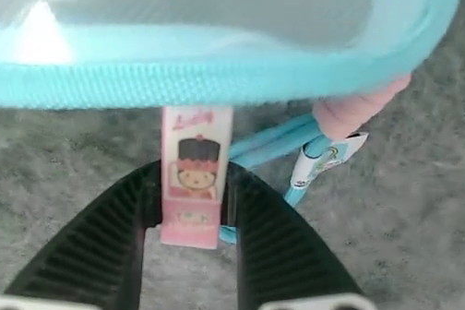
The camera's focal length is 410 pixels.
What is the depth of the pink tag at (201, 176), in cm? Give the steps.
Actual size ≈ 1.8 cm
Opposite edges: (161, 174), (225, 178)
Size in the image = √((225 - 161)² + (178 - 174)²) = 64 px
Distance from the camera = focal length × actual size / size in the image = 410 × 1.8 / 64 = 11.5 cm
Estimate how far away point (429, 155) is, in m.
0.178
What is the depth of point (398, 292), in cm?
21.6
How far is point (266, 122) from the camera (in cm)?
17.4
